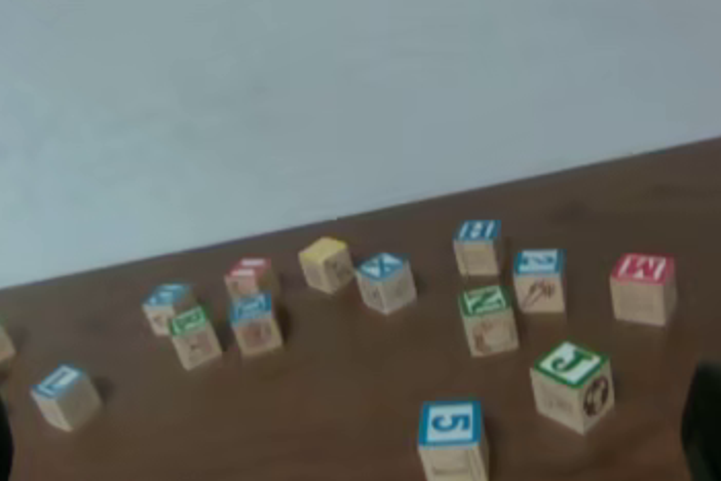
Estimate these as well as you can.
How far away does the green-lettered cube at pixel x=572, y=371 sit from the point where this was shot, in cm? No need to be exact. 34
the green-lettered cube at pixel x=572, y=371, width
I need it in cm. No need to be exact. 5
